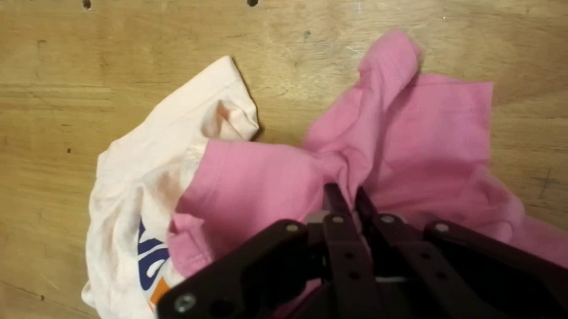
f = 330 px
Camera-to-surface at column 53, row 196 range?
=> 0.329 meters.
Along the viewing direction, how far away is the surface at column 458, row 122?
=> 0.189 meters.
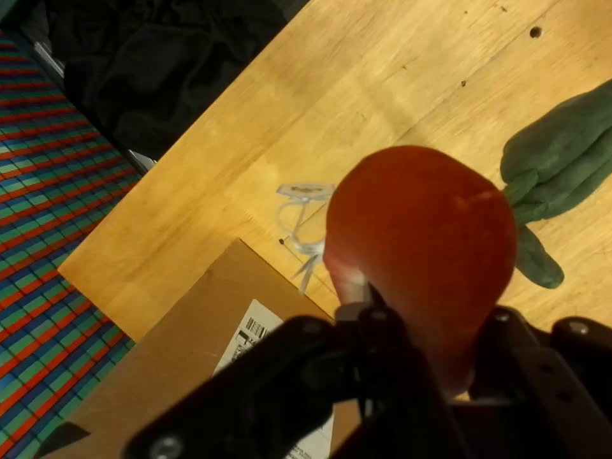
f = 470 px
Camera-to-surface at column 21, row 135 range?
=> 0.975 meters.
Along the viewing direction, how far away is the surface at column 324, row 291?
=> 0.491 meters.
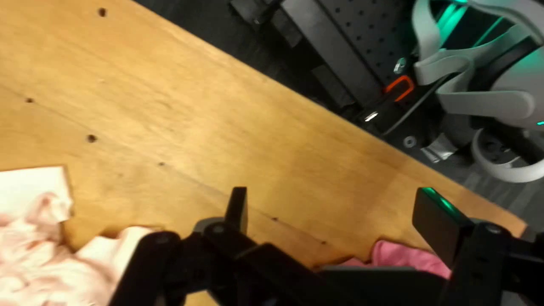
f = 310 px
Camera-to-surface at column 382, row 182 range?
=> 0.376 meters.
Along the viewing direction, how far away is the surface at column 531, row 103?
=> 0.314 meters.
